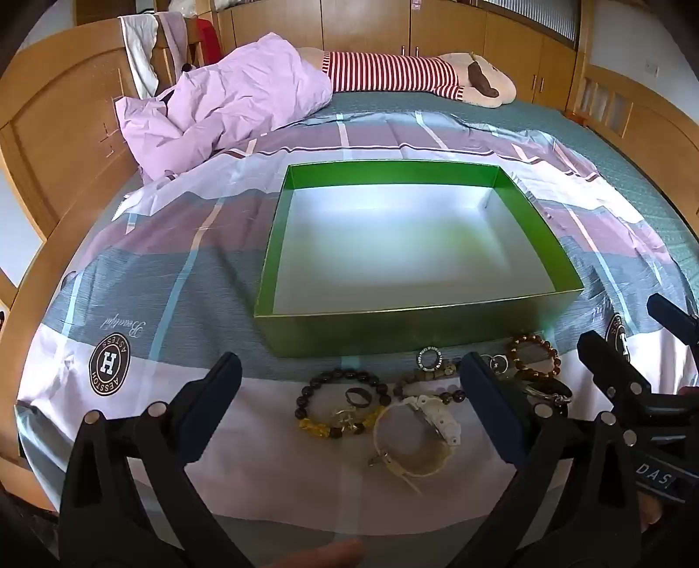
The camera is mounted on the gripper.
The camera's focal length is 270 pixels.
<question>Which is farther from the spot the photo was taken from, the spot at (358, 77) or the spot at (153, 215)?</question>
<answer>spot at (358, 77)</answer>
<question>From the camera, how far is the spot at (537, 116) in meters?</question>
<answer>0.807</answer>
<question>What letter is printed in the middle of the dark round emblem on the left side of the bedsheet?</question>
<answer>The letter H</answer>
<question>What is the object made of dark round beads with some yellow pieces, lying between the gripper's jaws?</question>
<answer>It is a beaded bracelet.</answer>
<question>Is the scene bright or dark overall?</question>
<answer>Bright</answer>
